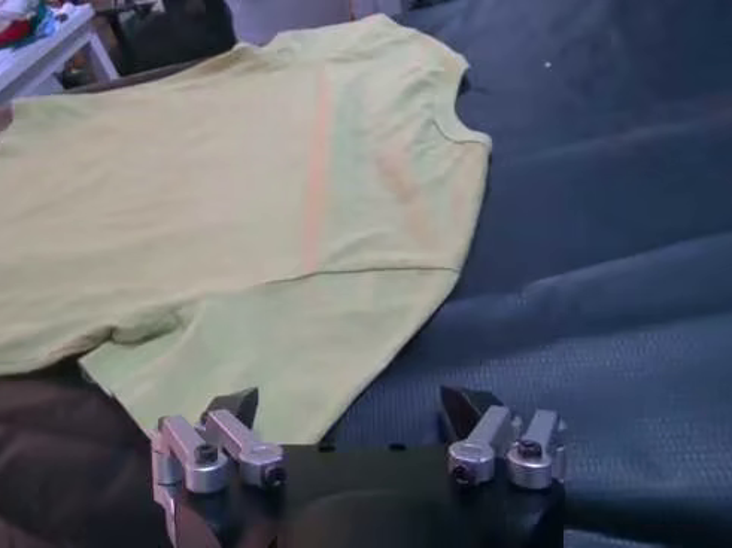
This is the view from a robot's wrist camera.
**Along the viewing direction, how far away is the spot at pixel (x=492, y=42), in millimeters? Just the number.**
516

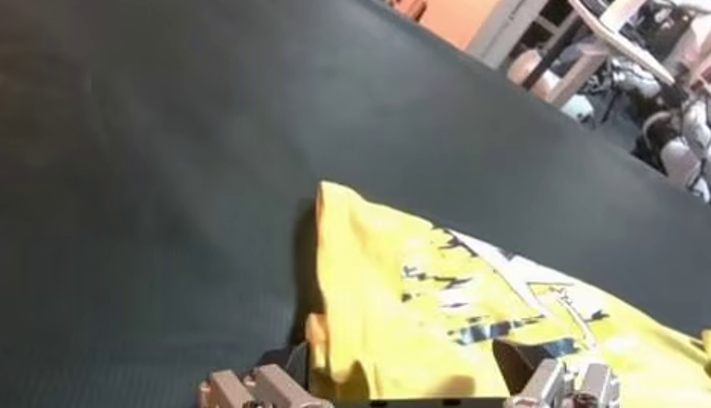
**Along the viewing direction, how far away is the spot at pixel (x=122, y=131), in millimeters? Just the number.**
264

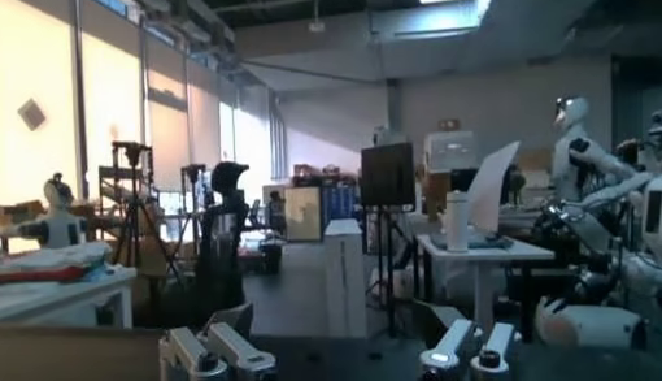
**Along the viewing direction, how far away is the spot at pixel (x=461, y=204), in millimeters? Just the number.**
1390

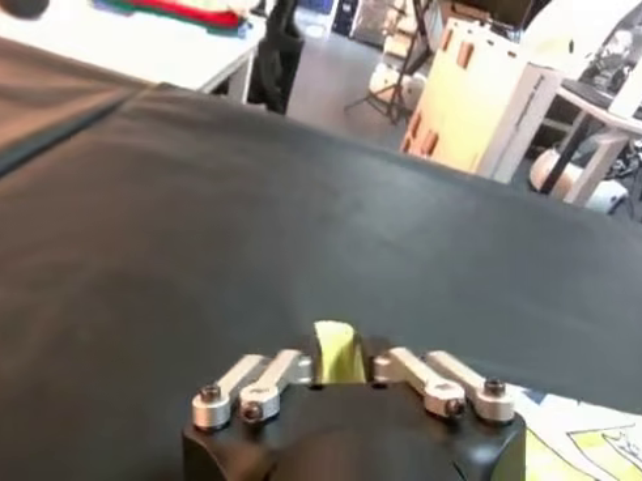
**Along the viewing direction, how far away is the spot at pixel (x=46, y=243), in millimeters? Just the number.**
262

